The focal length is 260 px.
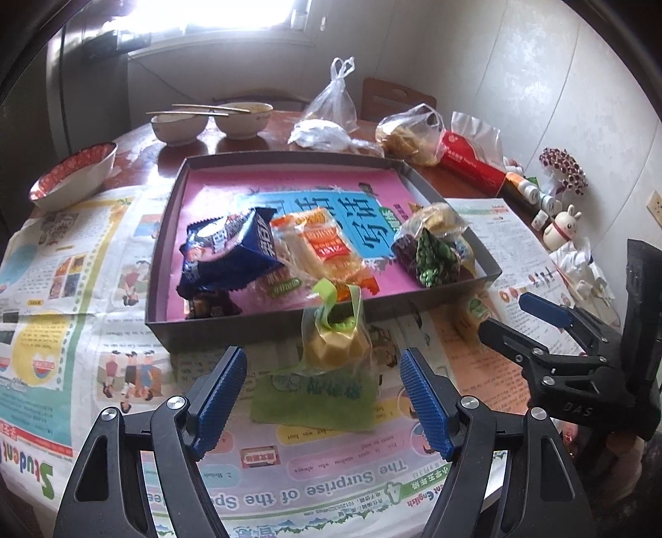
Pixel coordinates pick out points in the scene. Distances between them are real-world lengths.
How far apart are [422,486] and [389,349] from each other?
107 mm

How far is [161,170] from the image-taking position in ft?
0.974

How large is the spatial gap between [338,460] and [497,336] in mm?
128

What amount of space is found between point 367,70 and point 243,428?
1.507 metres

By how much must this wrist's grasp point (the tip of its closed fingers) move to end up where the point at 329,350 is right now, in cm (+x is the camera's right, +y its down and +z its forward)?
(0.2, 0.0, 0.2)

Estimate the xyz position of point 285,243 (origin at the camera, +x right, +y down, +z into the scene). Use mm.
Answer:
(-30, -30, 189)

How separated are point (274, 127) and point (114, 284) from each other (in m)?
0.465

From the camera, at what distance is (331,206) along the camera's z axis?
0.881ft

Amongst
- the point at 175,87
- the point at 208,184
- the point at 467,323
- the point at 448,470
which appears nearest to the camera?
the point at 448,470

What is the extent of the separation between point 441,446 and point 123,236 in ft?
0.983

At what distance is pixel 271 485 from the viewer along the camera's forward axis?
110mm

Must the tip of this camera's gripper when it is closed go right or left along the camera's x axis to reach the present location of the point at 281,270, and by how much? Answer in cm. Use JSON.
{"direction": "left", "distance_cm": 2.8}

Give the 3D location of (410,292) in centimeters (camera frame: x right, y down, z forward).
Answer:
(5.9, 0.6, 17.1)

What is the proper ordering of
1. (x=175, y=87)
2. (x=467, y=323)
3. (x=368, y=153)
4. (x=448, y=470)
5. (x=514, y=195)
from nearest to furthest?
(x=448, y=470), (x=467, y=323), (x=368, y=153), (x=514, y=195), (x=175, y=87)

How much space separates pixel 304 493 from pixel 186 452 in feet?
0.320

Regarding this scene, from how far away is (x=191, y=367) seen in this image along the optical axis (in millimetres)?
146

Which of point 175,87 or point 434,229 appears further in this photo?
point 175,87

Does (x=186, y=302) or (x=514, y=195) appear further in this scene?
(x=514, y=195)

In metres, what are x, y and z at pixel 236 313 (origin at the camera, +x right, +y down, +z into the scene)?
(-0.057, 0.019, 0.156)

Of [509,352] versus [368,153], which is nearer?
[509,352]

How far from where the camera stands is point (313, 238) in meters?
0.196

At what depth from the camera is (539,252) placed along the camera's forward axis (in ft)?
1.117

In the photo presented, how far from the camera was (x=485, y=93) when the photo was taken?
708mm

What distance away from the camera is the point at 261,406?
14.1 cm

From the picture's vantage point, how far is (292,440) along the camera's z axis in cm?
13.1

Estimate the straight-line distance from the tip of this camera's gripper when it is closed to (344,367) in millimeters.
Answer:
16

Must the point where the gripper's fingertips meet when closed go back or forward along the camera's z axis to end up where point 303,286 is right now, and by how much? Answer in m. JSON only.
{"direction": "forward", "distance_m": 0.036}
